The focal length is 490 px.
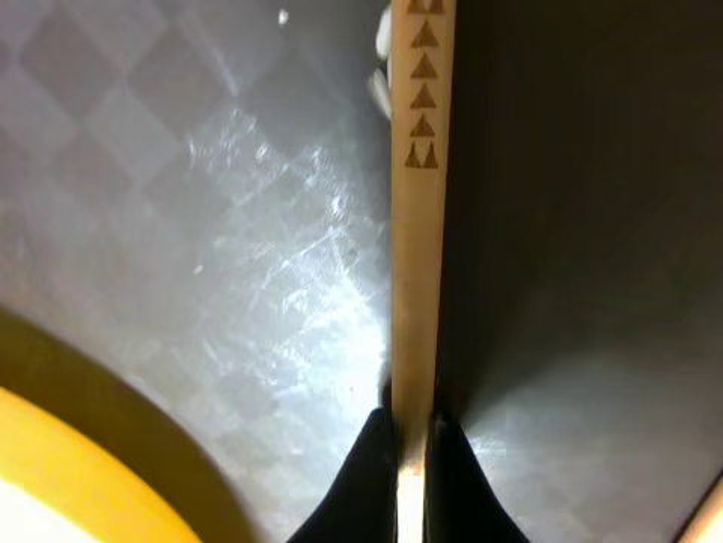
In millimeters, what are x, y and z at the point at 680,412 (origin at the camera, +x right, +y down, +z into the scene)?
(55, 25, 80)

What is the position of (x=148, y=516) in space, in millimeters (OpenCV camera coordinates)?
(-50, 58, 120)

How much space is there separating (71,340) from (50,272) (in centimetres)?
1.7

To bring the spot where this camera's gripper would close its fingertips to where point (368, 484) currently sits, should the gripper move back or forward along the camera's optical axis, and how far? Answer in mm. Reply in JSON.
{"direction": "back", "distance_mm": 30}

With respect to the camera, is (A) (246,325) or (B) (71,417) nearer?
(A) (246,325)

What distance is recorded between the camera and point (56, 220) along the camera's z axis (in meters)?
0.093

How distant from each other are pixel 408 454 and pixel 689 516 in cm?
6.5

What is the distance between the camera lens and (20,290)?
4.13 inches

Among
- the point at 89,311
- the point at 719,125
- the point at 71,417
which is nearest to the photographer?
the point at 719,125

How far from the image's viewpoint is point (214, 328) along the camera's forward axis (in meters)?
0.097

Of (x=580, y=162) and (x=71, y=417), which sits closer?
(x=580, y=162)

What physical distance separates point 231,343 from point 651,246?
76 millimetres

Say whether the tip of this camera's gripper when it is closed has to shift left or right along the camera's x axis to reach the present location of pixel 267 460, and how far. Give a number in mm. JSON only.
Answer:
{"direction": "left", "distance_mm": 30}

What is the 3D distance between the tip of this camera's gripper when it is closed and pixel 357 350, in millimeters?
22

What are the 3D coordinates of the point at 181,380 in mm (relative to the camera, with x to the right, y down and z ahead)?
(-38, 23, 107)

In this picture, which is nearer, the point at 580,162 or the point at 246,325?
the point at 580,162

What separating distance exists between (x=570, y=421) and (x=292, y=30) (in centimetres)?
7.9

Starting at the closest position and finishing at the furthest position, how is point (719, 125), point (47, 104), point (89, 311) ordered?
point (719, 125) → point (47, 104) → point (89, 311)

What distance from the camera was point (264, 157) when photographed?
7.6 cm

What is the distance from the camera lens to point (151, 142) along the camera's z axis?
3.13 inches

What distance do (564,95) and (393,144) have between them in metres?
0.023

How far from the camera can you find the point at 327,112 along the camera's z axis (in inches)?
2.74

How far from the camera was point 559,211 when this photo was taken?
68 mm

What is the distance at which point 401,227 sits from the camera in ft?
0.233

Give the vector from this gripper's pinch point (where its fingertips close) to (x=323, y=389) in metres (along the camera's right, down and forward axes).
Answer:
(-0.016, -0.011, 0.004)

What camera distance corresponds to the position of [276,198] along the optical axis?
79 mm

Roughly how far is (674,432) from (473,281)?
0.047 metres
